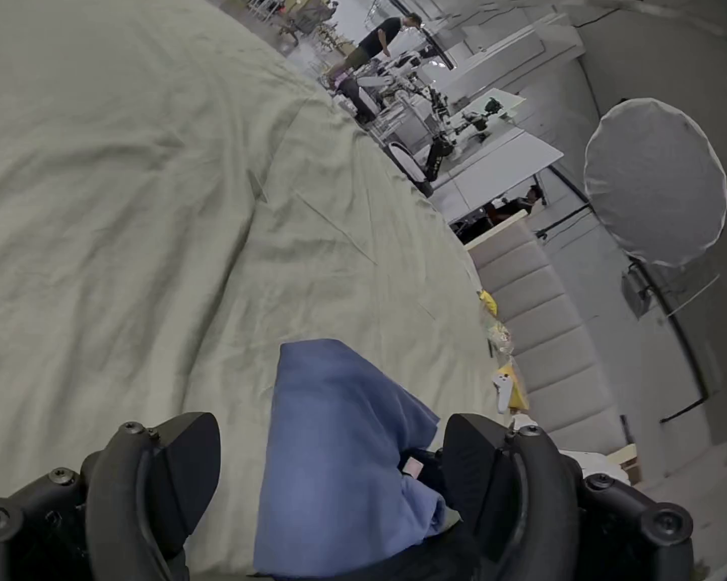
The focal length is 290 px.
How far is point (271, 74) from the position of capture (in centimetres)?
52.0

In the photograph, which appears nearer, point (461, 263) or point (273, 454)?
point (273, 454)

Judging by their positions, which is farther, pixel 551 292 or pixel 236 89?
pixel 551 292

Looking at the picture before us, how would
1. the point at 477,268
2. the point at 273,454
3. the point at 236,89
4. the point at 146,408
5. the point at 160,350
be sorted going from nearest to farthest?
1. the point at 146,408
2. the point at 160,350
3. the point at 273,454
4. the point at 236,89
5. the point at 477,268

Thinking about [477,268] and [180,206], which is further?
[477,268]

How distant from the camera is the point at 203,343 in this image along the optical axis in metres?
0.16

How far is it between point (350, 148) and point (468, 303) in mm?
578

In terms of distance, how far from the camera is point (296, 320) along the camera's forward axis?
0.25 meters

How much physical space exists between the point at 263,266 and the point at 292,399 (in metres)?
0.12

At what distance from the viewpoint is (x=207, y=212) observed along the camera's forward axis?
21.0 cm

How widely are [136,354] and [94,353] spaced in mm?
25

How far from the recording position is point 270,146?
1.137 feet

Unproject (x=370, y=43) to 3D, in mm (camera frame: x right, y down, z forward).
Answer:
(187, -3293, 2903)

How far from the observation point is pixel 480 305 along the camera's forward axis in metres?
1.04

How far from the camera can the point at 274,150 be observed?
35.2cm

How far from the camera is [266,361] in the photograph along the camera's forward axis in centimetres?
19.9

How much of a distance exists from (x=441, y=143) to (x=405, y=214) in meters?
2.46

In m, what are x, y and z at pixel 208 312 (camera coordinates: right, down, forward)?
(-0.105, 0.015, 0.175)

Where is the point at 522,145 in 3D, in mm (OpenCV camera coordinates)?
(1951, -1720, 2855)

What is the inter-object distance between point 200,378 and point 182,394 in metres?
0.02

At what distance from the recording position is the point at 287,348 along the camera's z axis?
0.22m

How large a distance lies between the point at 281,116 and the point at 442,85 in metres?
5.92

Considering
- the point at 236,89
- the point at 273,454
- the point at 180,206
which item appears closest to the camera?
the point at 273,454
